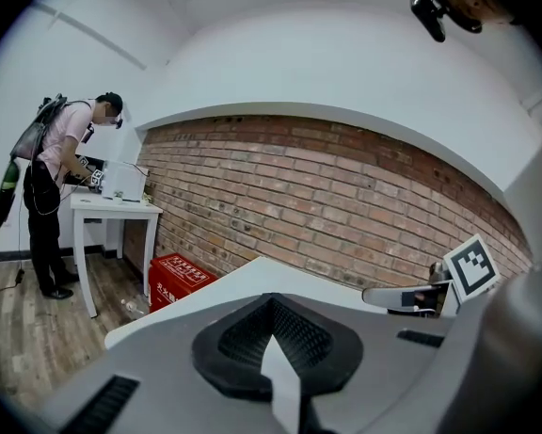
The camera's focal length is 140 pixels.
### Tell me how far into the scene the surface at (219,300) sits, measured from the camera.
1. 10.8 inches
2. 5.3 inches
1

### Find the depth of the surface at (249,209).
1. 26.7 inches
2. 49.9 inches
1

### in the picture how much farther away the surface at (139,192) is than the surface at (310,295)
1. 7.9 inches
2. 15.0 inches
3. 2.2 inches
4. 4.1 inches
2

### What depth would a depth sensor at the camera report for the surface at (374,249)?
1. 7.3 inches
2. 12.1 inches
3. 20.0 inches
3

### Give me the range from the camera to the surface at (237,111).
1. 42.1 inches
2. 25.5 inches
2

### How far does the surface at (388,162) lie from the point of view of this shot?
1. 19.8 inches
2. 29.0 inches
1

